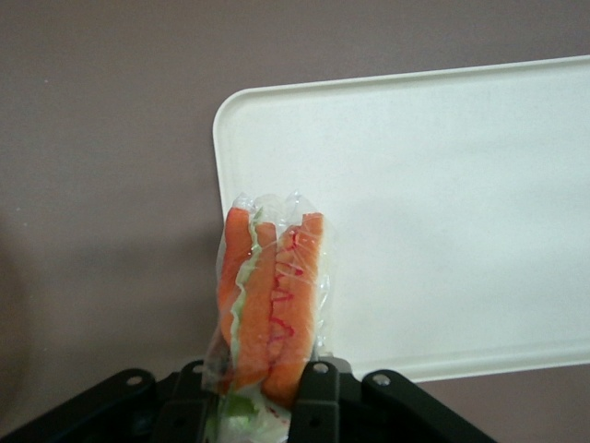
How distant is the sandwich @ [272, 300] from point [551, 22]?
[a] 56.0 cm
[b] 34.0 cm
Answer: b
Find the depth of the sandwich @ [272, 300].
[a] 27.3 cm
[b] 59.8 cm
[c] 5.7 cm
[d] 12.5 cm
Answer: d
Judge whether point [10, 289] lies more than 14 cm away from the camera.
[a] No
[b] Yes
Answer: b
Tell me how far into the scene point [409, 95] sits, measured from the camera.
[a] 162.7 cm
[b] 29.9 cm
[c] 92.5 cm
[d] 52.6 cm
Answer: b
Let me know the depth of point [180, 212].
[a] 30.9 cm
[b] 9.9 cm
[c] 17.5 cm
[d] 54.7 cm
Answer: a
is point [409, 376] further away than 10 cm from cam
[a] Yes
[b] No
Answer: a
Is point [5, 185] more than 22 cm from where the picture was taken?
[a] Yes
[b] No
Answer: a
